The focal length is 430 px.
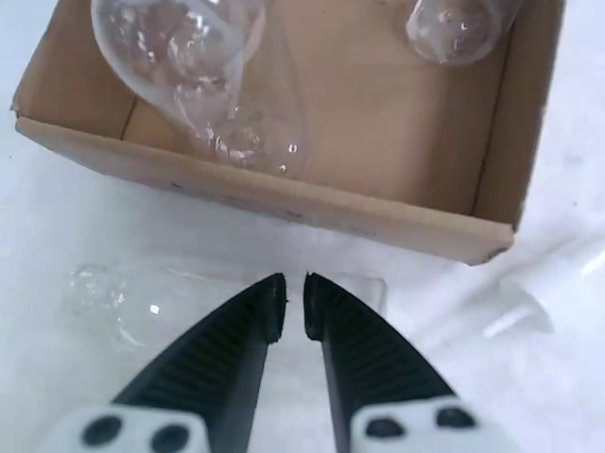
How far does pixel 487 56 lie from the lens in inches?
6.47

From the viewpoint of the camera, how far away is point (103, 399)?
155 millimetres

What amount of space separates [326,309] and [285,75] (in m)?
0.10

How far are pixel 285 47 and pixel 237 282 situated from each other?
0.09 meters

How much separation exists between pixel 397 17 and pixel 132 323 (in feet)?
0.51

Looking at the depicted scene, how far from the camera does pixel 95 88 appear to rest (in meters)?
0.16

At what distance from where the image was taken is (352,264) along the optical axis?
0.509ft

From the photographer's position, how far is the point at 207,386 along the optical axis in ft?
0.29

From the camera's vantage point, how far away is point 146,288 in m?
0.16

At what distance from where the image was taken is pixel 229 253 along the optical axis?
0.16 metres

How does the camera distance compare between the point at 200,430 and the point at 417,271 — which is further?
the point at 417,271

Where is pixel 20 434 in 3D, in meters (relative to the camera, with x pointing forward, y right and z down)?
(0.156, -0.107, 0.077)

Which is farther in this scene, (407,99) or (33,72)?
(407,99)

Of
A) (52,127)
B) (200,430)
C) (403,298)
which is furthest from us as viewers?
(403,298)

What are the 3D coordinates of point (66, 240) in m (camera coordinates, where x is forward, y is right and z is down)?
(0.165, -0.094, 0.005)

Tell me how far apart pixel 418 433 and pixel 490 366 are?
8.6 centimetres

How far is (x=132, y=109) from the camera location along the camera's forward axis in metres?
0.18

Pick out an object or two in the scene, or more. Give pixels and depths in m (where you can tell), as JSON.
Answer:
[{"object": "capless bottle", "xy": [114, 296], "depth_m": 0.161}, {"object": "cardboard box", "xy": [284, 203]}]
